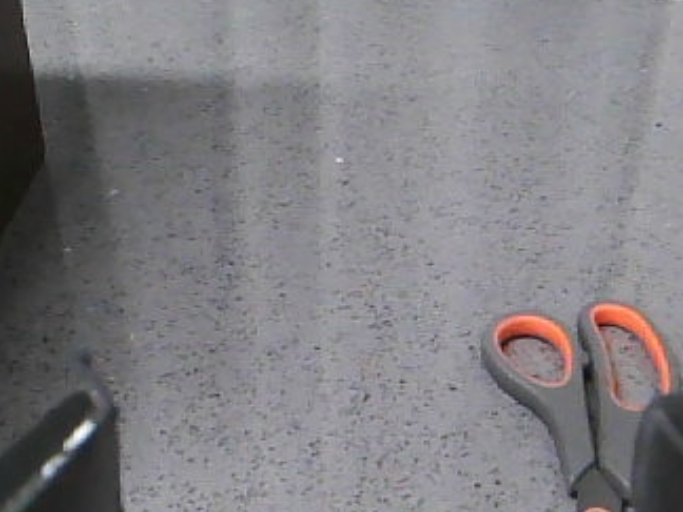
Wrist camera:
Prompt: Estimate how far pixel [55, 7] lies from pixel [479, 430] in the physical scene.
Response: ~47.2 cm

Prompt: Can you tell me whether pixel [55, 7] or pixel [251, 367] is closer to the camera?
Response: pixel [251, 367]

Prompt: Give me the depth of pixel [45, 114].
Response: ~59.6 cm

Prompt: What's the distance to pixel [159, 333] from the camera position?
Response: ~44.4 cm

